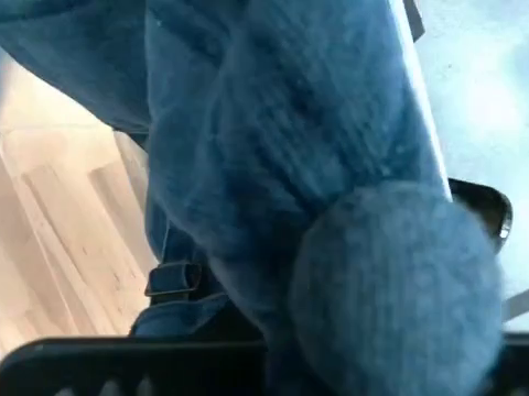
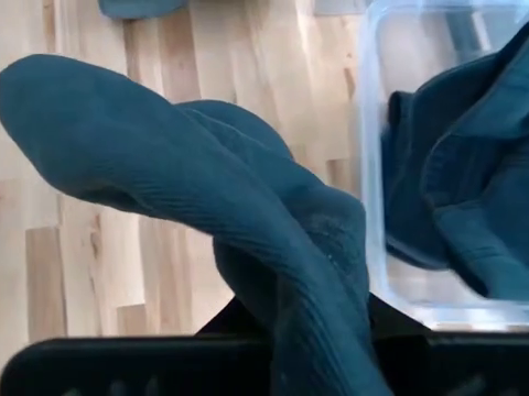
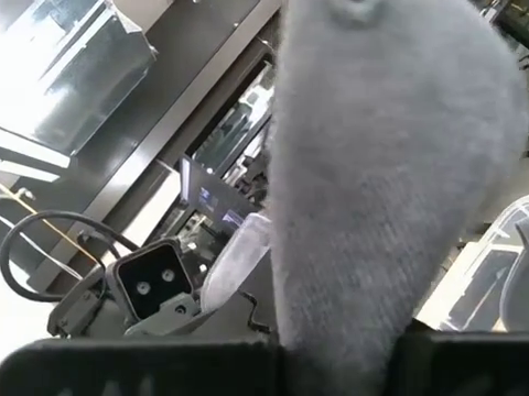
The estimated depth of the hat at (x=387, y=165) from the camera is 6.0 centimetres.
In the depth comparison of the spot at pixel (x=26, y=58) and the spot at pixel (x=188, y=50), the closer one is the spot at pixel (x=26, y=58).
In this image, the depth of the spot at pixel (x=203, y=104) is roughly 284.5 centimetres.
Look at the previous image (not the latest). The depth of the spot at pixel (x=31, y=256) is 40.6 centimetres.
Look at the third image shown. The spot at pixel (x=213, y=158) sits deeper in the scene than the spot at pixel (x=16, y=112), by 98.4 centimetres.
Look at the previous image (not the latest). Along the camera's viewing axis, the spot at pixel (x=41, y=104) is 7.7 centimetres out.
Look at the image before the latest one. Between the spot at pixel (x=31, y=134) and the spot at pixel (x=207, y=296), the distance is 34.0 centimetres.
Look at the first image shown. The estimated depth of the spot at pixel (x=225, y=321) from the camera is 6.2 centimetres.
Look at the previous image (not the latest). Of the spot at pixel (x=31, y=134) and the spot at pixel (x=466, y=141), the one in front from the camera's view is the spot at pixel (x=31, y=134).
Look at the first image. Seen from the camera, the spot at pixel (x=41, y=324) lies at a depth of 29.2 centimetres.
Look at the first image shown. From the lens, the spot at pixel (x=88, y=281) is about 28.6 centimetres away.
